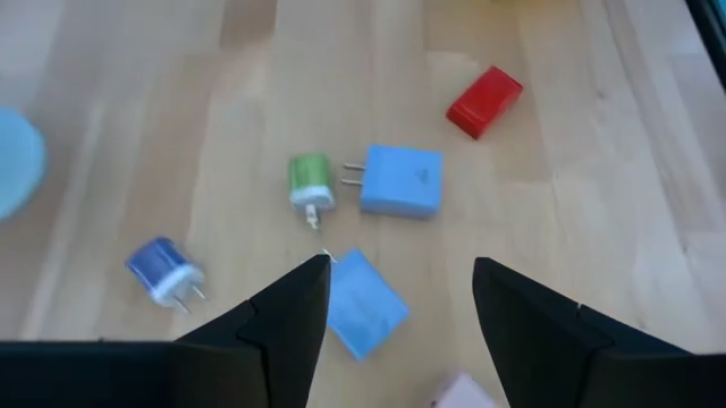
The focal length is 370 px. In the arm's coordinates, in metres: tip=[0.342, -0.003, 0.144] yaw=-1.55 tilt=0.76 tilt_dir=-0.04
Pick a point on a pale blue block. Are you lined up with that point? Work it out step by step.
Pale blue block: pixel (366, 311)
Spot straight below the gripper: (372, 320)
Error right in the image ≈ -0.003 m
Error up in the image ≈ 0.006 m
Image right, in the arm's axes = (cos(yaw), sin(yaw)) = (cos(-1.55), sin(-1.55)) = (0.021, -1.000)
Image up, in the arm's axes = (-sin(yaw), cos(yaw)) = (1.000, 0.021)
Move = error right * image right + error up * image up = -0.003 * (0.021, -1.000) + 0.006 * (1.000, 0.021) = (0.006, 0.003) m
New position = tip + move = (0.342, -0.003) + (0.006, 0.003) = (0.348, 0.000) m
Length of the move = sqrt(0.006^2 + 0.003^2) = 0.007 m
Lined up (within 0.02 m)? 0.007 < 0.02, so yes
